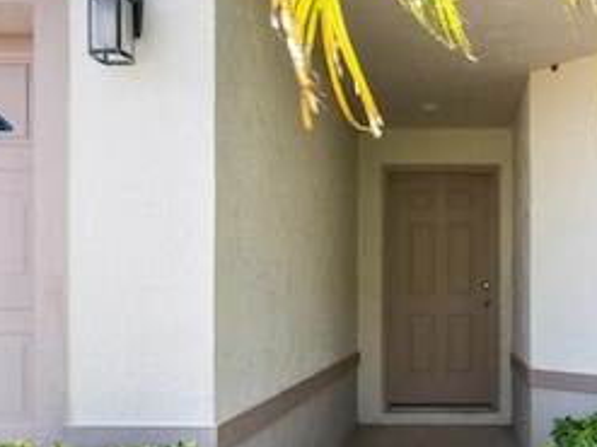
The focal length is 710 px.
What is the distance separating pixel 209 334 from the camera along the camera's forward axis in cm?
300

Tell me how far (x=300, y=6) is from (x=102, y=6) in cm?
160

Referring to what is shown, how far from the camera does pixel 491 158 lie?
6679 millimetres

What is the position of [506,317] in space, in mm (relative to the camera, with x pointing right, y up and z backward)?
(1980, -892, -6453)

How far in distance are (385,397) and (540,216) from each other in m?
2.79

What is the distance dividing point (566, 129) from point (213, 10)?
2.76 meters

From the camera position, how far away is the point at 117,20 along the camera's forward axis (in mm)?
3008

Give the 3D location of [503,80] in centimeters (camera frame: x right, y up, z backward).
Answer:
(156, 107, -525)

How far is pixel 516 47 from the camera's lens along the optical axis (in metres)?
4.54

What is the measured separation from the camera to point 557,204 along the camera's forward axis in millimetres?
4803

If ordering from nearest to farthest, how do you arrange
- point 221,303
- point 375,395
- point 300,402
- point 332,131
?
point 221,303
point 300,402
point 332,131
point 375,395

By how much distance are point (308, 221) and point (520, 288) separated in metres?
1.85

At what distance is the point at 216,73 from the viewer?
10.2 ft

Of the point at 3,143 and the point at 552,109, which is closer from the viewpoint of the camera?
the point at 3,143

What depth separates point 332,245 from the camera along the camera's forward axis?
562 cm

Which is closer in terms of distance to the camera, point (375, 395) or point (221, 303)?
point (221, 303)

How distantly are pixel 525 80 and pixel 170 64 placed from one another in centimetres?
302

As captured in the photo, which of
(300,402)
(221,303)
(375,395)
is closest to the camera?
(221,303)

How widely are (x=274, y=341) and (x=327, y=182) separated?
6.24ft

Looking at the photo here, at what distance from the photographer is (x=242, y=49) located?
3.48 meters

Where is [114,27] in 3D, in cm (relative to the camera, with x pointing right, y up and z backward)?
(-65, 73, -300)

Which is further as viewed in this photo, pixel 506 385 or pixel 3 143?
pixel 506 385

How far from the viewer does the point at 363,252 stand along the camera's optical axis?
6962 millimetres
